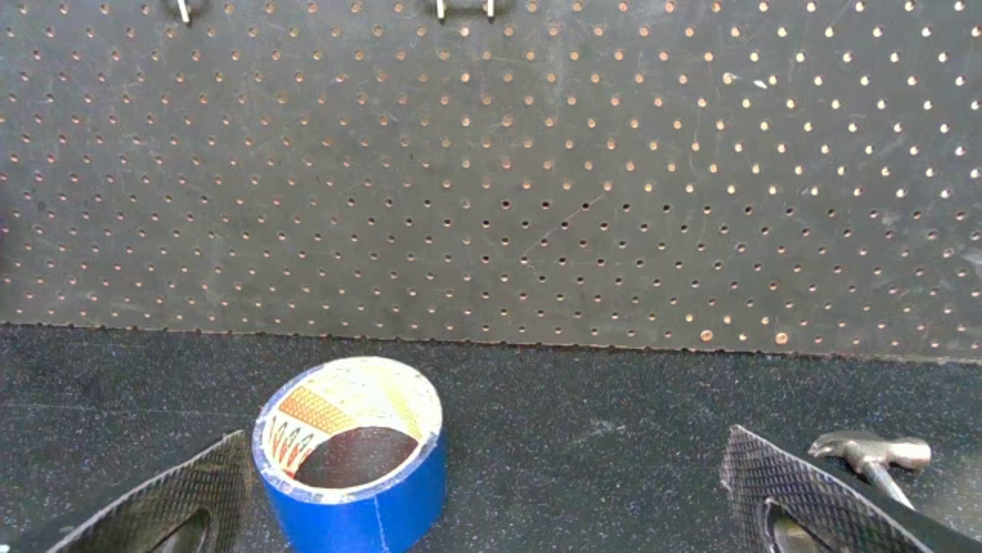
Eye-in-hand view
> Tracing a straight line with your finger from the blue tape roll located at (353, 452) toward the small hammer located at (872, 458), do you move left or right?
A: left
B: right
B
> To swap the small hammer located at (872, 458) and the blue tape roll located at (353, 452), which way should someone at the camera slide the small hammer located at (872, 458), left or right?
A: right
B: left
B
